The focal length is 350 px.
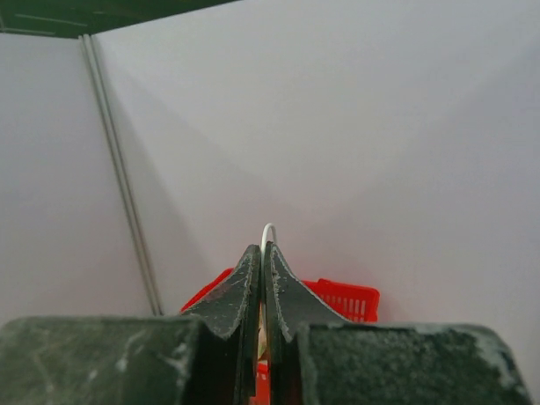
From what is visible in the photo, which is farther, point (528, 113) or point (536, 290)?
point (536, 290)

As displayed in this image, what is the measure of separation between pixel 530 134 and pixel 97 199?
1.09 m

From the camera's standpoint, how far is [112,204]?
1.09 meters

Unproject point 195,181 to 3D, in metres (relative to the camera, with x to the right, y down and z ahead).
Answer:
(-0.216, -0.060, 1.005)

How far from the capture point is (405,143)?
2.390 ft

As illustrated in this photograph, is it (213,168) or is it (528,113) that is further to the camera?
(213,168)

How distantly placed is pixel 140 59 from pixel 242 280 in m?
1.01

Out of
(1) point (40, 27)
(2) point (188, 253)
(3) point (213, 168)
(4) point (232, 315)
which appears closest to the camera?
(4) point (232, 315)

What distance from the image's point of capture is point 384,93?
71.5 centimetres

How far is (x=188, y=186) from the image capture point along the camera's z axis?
1.02m

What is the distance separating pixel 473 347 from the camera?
1.27 inches

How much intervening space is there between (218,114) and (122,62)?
33.9cm

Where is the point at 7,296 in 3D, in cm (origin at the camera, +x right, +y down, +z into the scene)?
(-63.6, 22.7, 82.8)

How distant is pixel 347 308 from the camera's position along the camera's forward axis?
2.859 ft

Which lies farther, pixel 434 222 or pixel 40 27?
pixel 40 27

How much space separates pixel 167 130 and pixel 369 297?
711 mm

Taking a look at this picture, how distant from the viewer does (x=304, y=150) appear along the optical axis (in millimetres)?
831

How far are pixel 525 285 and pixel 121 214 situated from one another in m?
1.11

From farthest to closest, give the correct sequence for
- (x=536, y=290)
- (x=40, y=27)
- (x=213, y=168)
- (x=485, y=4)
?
(x=40, y=27)
(x=213, y=168)
(x=536, y=290)
(x=485, y=4)

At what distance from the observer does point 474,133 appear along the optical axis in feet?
2.19

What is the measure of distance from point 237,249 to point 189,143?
33.5 centimetres

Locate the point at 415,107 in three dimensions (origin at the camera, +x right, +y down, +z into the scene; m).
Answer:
(0.297, -0.193, 0.698)

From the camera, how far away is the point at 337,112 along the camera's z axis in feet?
2.52
